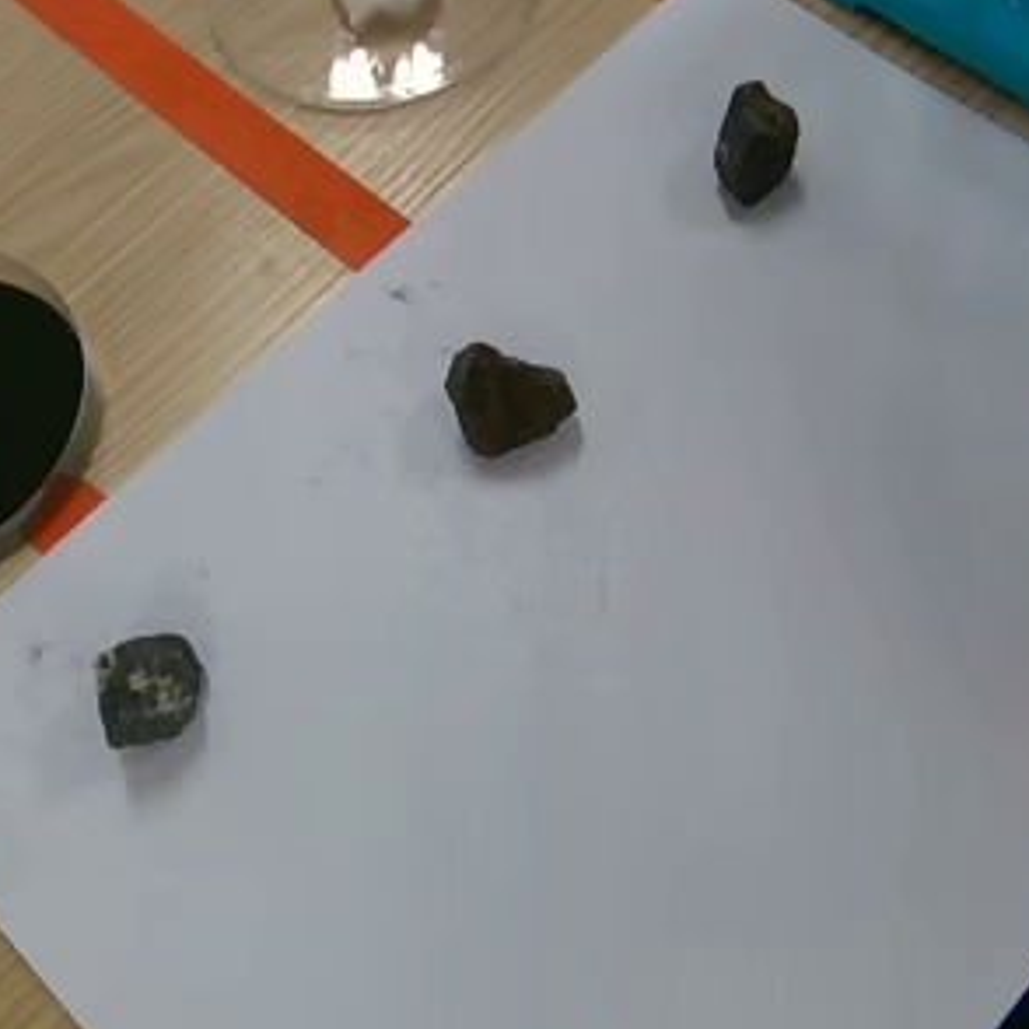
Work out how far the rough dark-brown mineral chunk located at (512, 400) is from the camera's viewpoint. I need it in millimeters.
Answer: 300
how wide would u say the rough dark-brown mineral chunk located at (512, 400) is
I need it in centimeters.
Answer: 2.4
